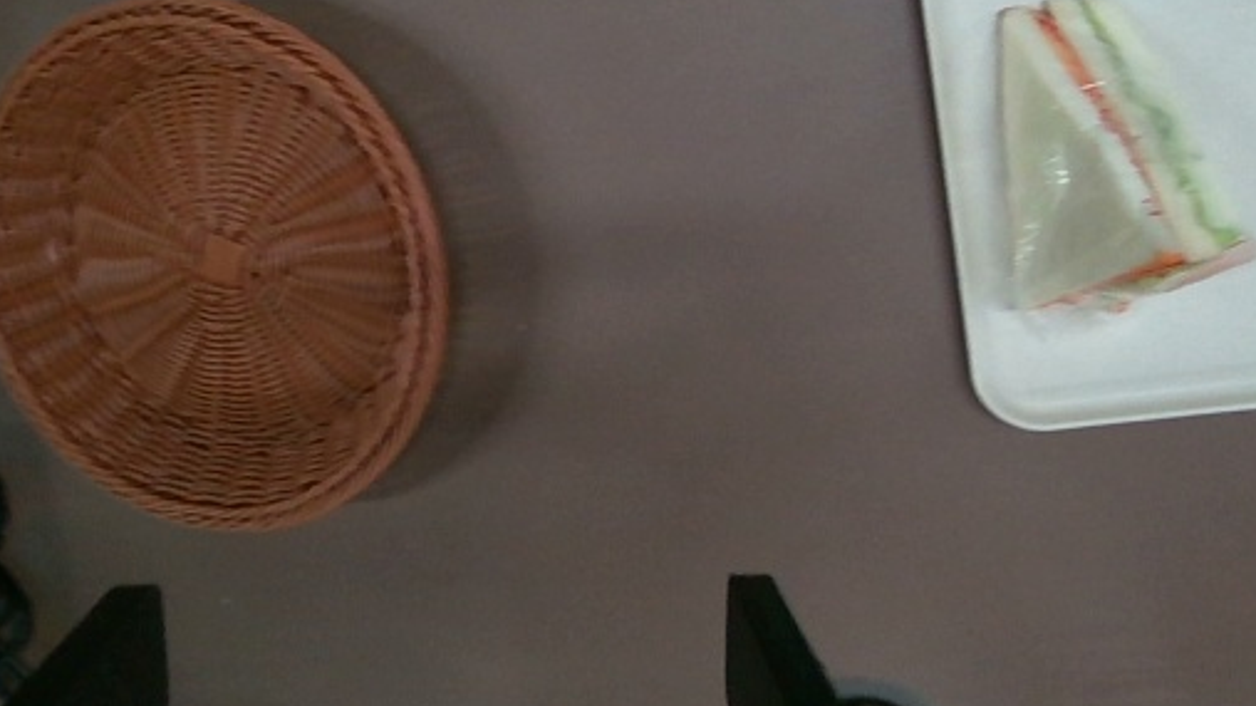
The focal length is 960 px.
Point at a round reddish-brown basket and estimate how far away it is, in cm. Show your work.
Pixel: (206, 256)
Opposite edges: (82, 16), (330, 510)
Apparent size = √((330 − 82)² + (510 − 16)²) = 553 px
Actual size ≈ 29.2 cm
Depth = focal length × actual size / apparent size = 960 × 29.2 / 553 = 50.7 cm
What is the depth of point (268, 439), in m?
0.573
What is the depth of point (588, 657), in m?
0.570
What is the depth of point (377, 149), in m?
0.474
